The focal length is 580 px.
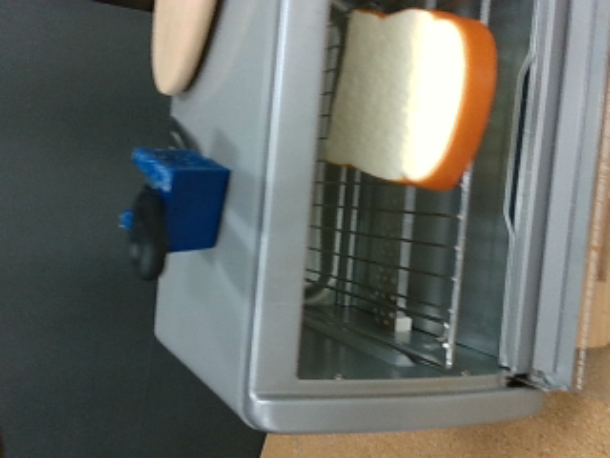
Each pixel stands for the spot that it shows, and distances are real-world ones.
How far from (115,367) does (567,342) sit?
1.702 ft

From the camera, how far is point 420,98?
33.5cm

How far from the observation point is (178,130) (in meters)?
0.430

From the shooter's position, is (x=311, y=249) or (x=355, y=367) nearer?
(x=355, y=367)

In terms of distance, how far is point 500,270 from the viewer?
388 mm

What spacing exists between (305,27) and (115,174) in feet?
1.218

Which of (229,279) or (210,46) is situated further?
(210,46)

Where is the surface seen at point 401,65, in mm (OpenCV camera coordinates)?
(52, -98, 352)

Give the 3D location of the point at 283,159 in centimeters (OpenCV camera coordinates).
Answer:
(-1.6, -3.5, 29.7)

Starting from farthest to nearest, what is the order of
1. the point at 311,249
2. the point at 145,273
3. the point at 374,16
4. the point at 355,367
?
1. the point at 311,249
2. the point at 374,16
3. the point at 355,367
4. the point at 145,273

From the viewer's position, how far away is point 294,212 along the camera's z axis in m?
0.300

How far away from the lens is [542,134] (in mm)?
350

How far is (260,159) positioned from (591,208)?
19.2 centimetres

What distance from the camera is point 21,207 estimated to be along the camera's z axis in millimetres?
579

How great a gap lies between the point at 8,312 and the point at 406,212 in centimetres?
43.4

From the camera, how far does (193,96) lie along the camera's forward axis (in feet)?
1.318

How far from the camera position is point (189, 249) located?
13.15 inches

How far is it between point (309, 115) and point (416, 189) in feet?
0.570

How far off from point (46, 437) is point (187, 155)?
1.630 feet

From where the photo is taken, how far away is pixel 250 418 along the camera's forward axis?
0.986ft

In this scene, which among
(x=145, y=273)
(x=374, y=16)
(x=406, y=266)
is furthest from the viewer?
(x=406, y=266)

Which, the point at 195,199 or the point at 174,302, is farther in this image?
the point at 174,302

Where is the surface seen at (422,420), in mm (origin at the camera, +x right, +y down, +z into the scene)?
(58, 105, 318)
